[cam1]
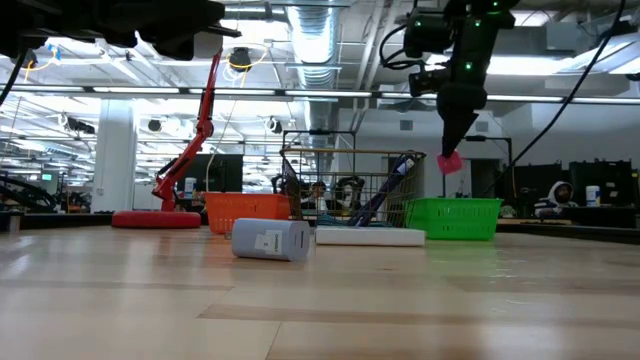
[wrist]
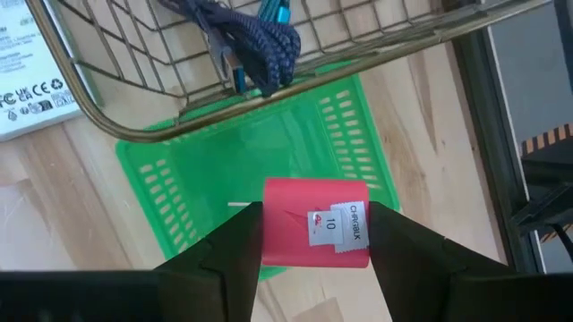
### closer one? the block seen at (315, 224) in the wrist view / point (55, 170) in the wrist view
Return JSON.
{"value": "block seen at (315, 224) in the wrist view"}

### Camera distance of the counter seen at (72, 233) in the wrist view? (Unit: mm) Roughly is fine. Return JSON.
{"value_mm": 204}

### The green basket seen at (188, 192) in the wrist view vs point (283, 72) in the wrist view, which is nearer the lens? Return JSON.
{"value": "point (283, 72) in the wrist view"}

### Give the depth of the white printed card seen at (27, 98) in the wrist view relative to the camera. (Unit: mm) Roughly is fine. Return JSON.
{"value_mm": 179}

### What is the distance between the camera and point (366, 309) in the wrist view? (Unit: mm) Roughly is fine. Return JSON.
{"value_mm": 256}

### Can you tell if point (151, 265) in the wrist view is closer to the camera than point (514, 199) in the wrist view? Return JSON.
{"value": true}

